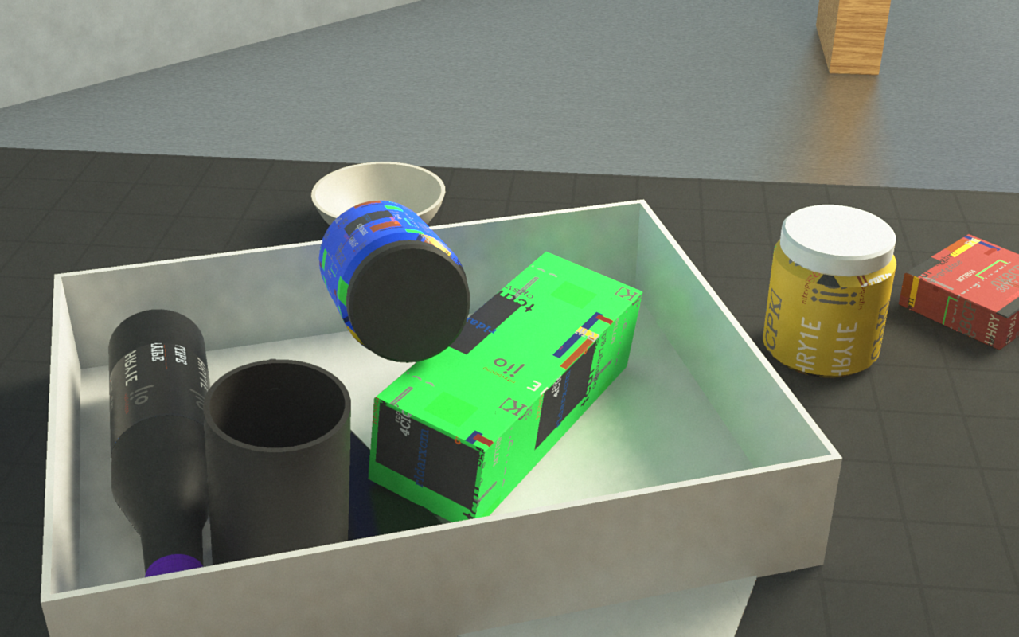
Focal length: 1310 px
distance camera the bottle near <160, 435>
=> 715 millimetres
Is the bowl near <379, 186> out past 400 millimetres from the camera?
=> yes
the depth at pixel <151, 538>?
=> 672 millimetres
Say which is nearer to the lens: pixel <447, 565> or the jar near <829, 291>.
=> pixel <447, 565>
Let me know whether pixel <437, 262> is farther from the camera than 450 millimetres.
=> yes
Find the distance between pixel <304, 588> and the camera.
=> 630 millimetres
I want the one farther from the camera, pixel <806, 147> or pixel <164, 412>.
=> pixel <806, 147>
